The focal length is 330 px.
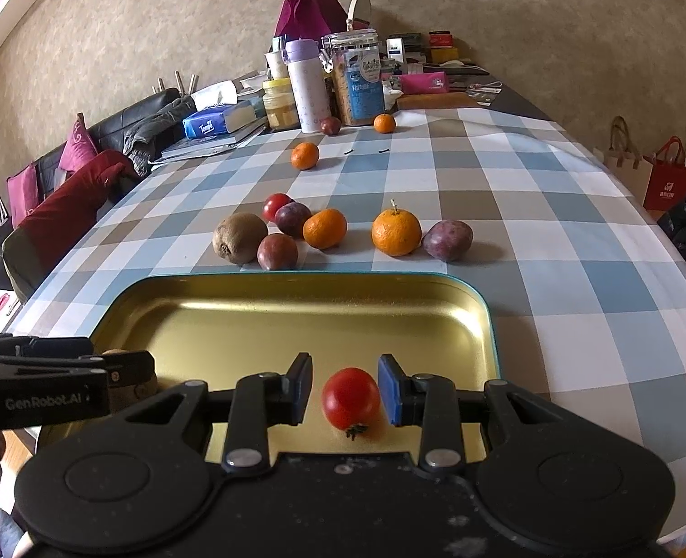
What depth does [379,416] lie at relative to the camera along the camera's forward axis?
0.181m

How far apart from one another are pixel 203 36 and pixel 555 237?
199.5cm

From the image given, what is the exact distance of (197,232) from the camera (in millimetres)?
395

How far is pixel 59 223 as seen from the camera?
0.499 meters

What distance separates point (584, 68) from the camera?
3.745ft

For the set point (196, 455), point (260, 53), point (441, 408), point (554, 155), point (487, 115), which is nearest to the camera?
point (196, 455)

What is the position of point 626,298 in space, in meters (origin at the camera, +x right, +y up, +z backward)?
(0.233, -0.016, -0.206)

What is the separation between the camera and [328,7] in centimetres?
94.8

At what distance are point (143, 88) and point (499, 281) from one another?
2.330 m

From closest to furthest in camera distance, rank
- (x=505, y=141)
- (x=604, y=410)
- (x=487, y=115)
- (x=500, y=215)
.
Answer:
(x=604, y=410) → (x=500, y=215) → (x=505, y=141) → (x=487, y=115)

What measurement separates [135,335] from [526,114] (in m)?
0.757

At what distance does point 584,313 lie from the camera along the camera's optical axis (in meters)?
0.208

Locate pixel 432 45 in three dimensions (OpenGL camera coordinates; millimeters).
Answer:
(411, 1073, -1249)

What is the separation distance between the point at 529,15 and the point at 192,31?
1.778 meters

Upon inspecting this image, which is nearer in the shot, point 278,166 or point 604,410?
point 604,410

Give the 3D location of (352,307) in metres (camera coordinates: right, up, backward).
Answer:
(0.007, -0.021, -0.246)

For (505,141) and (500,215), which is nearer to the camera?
(500,215)

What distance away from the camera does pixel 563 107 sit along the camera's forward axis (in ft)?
4.332

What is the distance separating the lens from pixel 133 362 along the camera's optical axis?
15.2cm

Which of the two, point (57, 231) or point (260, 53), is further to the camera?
point (260, 53)

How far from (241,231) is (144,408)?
24.2 cm

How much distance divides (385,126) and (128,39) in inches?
82.35

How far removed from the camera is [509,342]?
20.6cm
